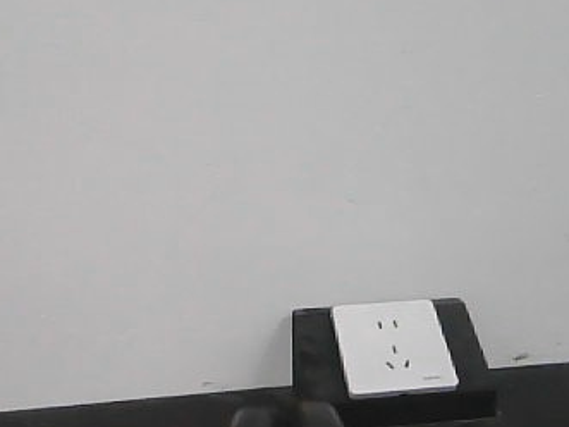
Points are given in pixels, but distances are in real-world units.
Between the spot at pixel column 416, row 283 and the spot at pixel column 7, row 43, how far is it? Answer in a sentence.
Going straight from the spot at pixel column 7, row 43 to the spot at pixel column 416, row 283 covers 37.4 cm.
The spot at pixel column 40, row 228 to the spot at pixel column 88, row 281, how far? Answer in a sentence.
A string stretched from the spot at pixel column 40, row 228 to the spot at pixel column 88, row 281 would measure 5.7 cm.
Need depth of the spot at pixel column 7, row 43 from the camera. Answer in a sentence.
The spot at pixel column 7, row 43 appears at a camera distance of 62.9 cm.
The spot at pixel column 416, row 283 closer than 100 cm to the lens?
yes
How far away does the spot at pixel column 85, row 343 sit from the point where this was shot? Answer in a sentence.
The photo places the spot at pixel column 85, row 343 at a depth of 69.0 cm.
